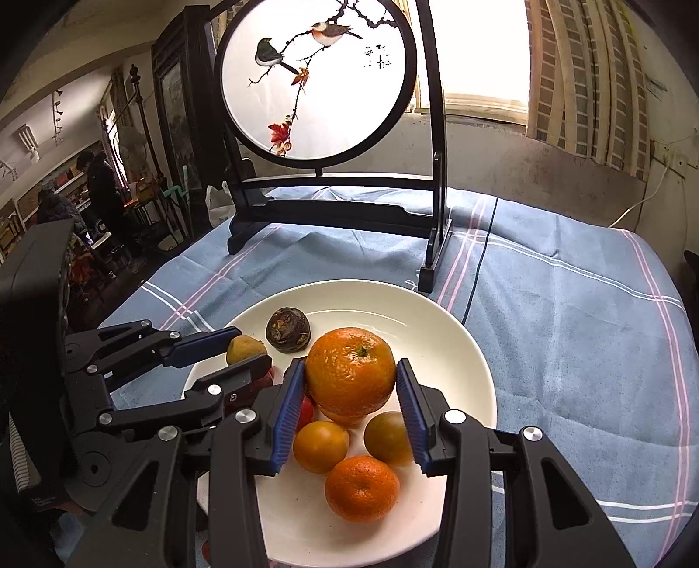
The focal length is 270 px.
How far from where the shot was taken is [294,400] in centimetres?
9.6

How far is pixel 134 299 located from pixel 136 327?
0.343 meters

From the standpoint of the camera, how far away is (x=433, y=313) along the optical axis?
0.758ft

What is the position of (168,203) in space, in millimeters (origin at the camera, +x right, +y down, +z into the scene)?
(-1485, -765, 1718)

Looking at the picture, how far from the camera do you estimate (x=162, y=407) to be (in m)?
0.096

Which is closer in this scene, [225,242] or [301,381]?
[301,381]

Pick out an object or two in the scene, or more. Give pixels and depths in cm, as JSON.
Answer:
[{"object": "greenish-brown round fruit", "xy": [387, 437], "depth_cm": 15.2}, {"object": "small mandarin", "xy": [361, 488], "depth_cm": 12.4}, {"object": "orange-yellow round fruit", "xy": [321, 447], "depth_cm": 15.1}, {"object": "dark brown wrinkled fruit", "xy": [288, 335], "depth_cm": 24.2}]

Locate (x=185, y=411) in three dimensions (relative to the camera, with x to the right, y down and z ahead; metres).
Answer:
(-0.077, 0.053, 0.099)

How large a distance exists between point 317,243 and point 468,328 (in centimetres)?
25.4

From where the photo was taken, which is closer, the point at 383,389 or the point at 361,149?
the point at 383,389

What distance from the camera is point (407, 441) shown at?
147 millimetres

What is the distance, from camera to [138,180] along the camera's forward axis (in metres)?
1.922

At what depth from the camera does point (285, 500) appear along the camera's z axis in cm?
14.9

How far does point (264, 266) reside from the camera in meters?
0.370

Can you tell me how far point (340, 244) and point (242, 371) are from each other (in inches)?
11.35

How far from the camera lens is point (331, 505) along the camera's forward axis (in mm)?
127

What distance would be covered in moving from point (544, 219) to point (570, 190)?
54.3 centimetres
